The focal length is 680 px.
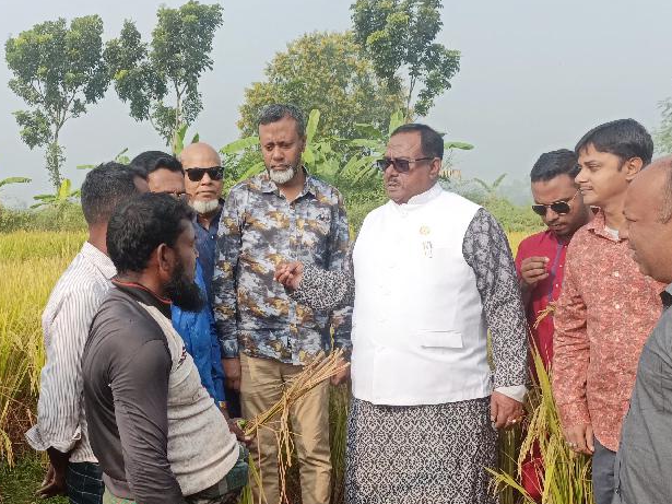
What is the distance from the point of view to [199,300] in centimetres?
185

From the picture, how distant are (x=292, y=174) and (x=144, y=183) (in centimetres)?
74

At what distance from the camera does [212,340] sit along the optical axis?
307 cm

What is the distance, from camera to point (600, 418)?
7.68 ft

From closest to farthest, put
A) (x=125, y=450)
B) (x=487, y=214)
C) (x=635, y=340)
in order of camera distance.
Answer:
(x=125, y=450) < (x=635, y=340) < (x=487, y=214)

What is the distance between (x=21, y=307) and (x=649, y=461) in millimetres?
3454

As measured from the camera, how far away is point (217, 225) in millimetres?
3435

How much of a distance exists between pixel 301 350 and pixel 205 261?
0.65m

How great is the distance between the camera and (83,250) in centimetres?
224

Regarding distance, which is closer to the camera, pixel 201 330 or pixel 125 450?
pixel 125 450

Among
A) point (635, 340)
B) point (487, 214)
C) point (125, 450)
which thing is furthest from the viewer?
point (487, 214)

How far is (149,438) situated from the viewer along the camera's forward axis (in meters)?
1.51

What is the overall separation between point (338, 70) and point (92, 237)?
2614 centimetres

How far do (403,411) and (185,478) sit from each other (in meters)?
1.19

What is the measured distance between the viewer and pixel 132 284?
5.48 ft

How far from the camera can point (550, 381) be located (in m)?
2.74

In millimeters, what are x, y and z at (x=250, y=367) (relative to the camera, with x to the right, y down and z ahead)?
(-409, 553, 3201)

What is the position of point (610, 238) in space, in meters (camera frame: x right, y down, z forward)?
(0.95, -0.04, 2.40)

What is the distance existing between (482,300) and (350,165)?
28.8ft

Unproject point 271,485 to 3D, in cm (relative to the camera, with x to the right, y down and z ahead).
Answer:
(-30, 110, 312)

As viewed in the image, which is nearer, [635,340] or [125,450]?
[125,450]

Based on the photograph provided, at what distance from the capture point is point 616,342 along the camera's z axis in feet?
7.59

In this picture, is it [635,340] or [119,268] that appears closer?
[119,268]
